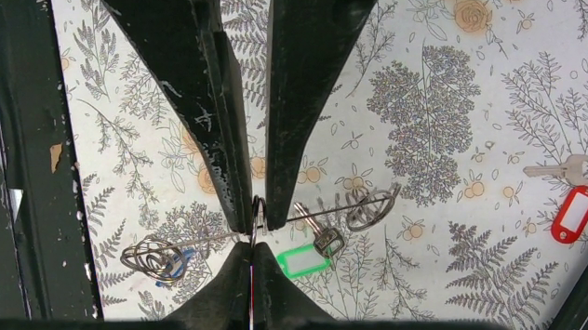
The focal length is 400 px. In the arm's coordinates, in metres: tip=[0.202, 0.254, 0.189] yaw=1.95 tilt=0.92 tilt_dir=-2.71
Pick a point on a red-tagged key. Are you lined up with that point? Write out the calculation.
Red-tagged key: at (580, 204)
Spot straight below the gripper: (270, 233)
Error right in the image ≈ 0.245 m
Error up in the image ≈ 0.022 m
Image right, in the arm's axes = (cos(yaw), sin(yaw)) = (cos(1.95), sin(1.95)) = (-0.370, 0.929)
Image up, in the arm's axes = (-sin(yaw), cos(yaw)) = (-0.929, -0.370)
Move = error right × image right + error up × image up = 0.245 × (-0.370, 0.929) + 0.022 × (-0.929, -0.370) = (-0.111, 0.219) m
New position = tip + move = (0.202, 0.254) + (-0.111, 0.219) = (0.091, 0.473) m
Distance to move = √((-0.111)² + 0.219²) = 0.246 m
Lined up (within 0.02 m)? 0.246 ≥ 0.02, so no
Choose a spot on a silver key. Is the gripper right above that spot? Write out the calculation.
Silver key: at (569, 170)
Spot straight below the gripper: (270, 233)
Error right in the image ≈ 0.238 m
Error up in the image ≈ 0.049 m
Image right, in the arm's axes = (cos(yaw), sin(yaw)) = (cos(1.95), sin(1.95)) = (-0.370, 0.929)
Image up, in the arm's axes = (-sin(yaw), cos(yaw)) = (-0.929, -0.370)
Move = error right × image right + error up × image up = 0.238 × (-0.370, 0.929) + 0.049 × (-0.929, -0.370) = (-0.134, 0.203) m
New position = tip + move = (0.202, 0.254) + (-0.134, 0.203) = (0.068, 0.457) m
Distance to move = √((-0.134)² + 0.203²) = 0.243 m
Lined up (within 0.02 m)? 0.243 ≥ 0.02, so no
